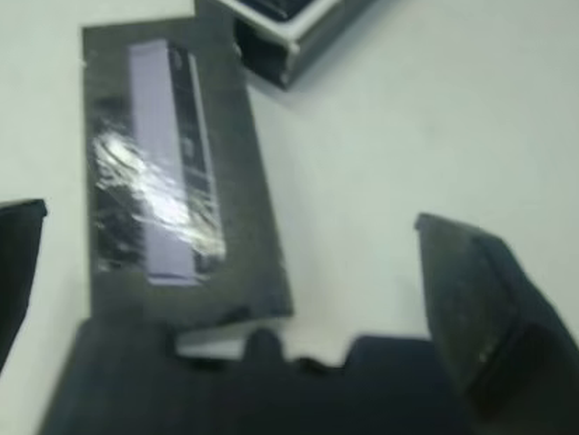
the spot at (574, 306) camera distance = 0.147 m
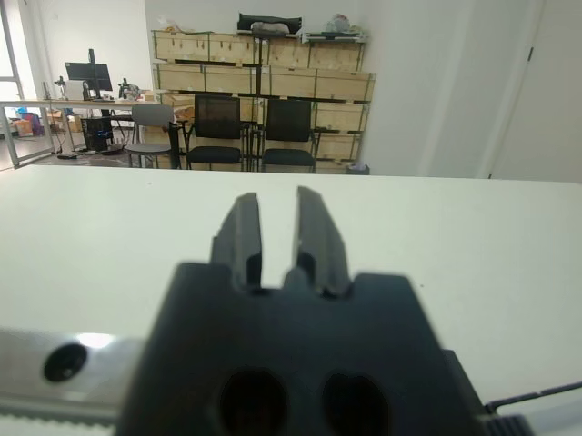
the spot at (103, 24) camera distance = 3.679 m
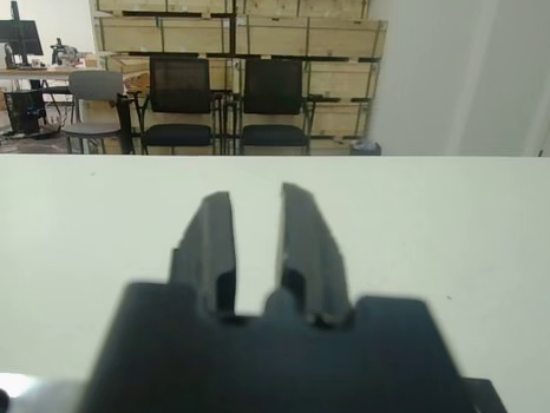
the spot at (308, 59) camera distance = 2.778 m
